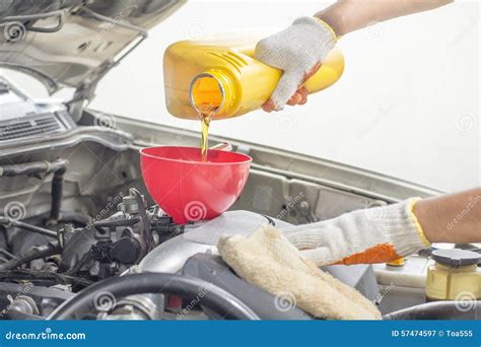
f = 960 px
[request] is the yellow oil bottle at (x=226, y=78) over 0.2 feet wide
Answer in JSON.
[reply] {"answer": true}
